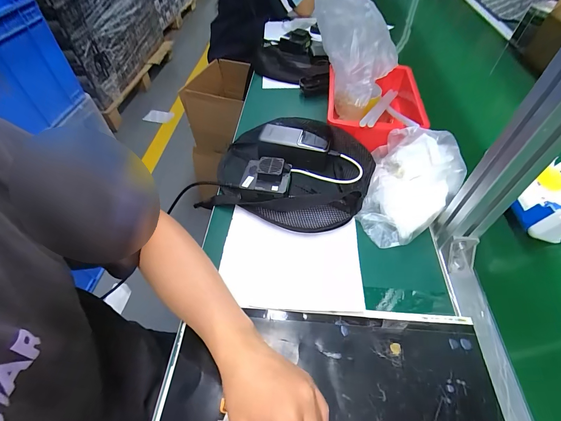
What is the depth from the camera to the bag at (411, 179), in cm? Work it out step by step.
Edges: (451, 133), (364, 232)
Actual span parallel to the image plane ≈ 20.4 cm
Span in the image = √((451 − 364)² + (232 − 133)²) = 132 px
Focal length ≈ 290 px
Distance = focal length × actual span ÷ span in the image = 290 × 20.4 ÷ 132 = 44.8 cm
